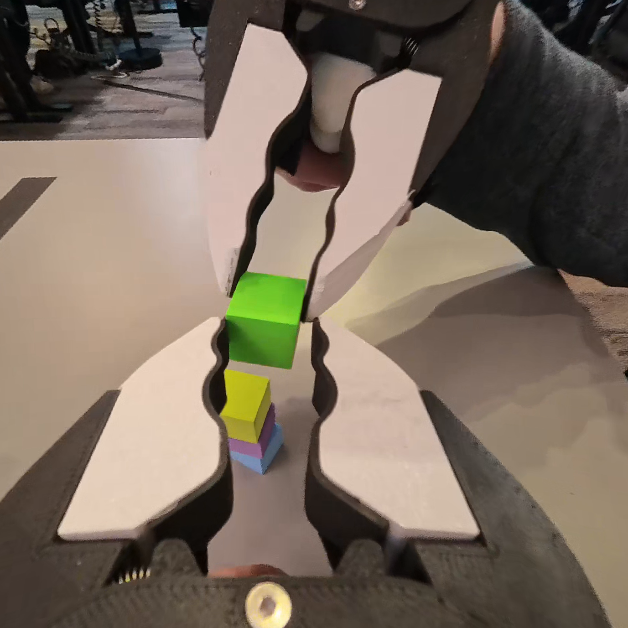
<question>Please report the distance between the lens and point (182, 177).
a. 102.0 inches
b. 58.2 inches
c. 18.9 inches
d. 33.1 inches</question>
<answer>c.</answer>
<question>What's the z-distance of point (260, 180) from the camera?
a. 2.5 inches
b. 1.2 inches
c. 0.5 inches
d. 5.3 inches</question>
<answer>d.</answer>
<question>How distant is point (182, 177) from point (483, 424)?
a. 34.4 inches
b. 17.4 inches</question>
<answer>b.</answer>
<question>Quick one: depth of point (129, 277)?
a. 13.5 inches
b. 29.7 inches</question>
<answer>a.</answer>
